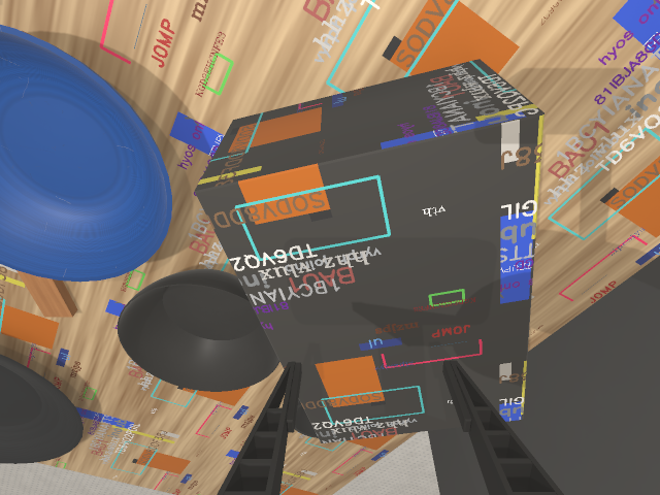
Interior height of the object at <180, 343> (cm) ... 3.9 centimeters
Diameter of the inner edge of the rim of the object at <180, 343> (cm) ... 12.2 centimeters
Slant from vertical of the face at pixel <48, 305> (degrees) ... 90 degrees
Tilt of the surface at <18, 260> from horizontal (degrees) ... 64 degrees
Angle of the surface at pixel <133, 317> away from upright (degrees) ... 24 degrees
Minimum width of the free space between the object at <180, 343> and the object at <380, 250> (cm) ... 1.4 centimeters
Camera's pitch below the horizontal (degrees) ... 53 degrees
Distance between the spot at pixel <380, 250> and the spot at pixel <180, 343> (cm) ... 23.8 centimeters
